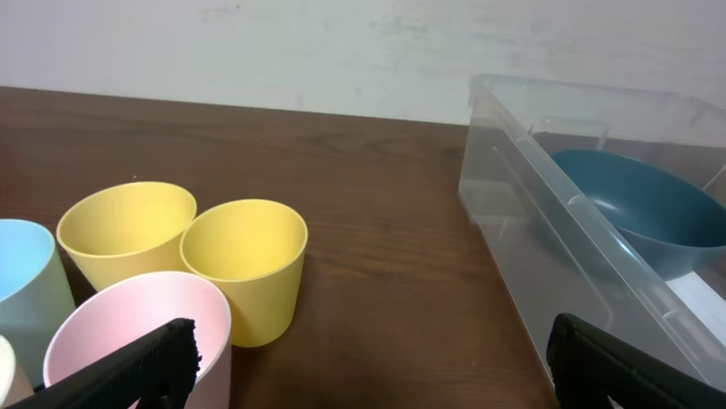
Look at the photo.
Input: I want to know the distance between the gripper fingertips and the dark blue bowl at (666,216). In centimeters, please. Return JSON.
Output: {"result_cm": 42.6}
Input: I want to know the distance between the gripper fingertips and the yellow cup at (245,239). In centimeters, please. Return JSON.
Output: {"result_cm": 20.0}
